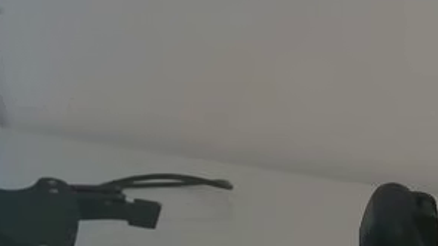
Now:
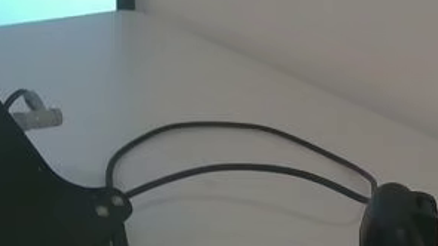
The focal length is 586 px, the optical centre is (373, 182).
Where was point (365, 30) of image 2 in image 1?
[218, 93]
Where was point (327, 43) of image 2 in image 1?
[187, 114]
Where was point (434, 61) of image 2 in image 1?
[288, 106]
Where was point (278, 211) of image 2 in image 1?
out of view
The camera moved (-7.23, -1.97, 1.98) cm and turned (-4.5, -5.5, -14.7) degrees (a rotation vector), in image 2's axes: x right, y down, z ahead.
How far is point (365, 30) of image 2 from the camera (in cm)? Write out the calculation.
Same point in image 1: (218, 93)
Lens distortion: small
With the camera's turn undone = (218, 93) rotated by (4.5, 5.5, 14.7) degrees = (307, 18)
Disparity in x = 307 - 365 = -58 px
Pixels from centre = 307 - 373 = -66 px
Depth = (focal length * move right - pixels from centre * move ahead) / disparity = (586 * (-7.23) - (-66) * 1.98) / (-58) = (-4236.78 - (-130.68)) / (-58) = -4106.1 / (-58) = 70.8 cm
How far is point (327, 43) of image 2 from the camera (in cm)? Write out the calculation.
Same point in image 1: (187, 114)
Lens distortion: small
With the camera's turn undone = (187, 114) rotated by (4.5, 5.5, 14.7) degrees = (273, 32)
Disparity in x = 273 - 327 = -54 px
Pixels from centre = 273 - 373 = -100 px
Depth = (focal length * move right - pixels from centre * move ahead) / disparity = (586 * (-7.23) - (-100) * 1.98) / (-54) = (-4236.78 - (-198)) / (-54) = -4038.78 / (-54) = 74.8 cm
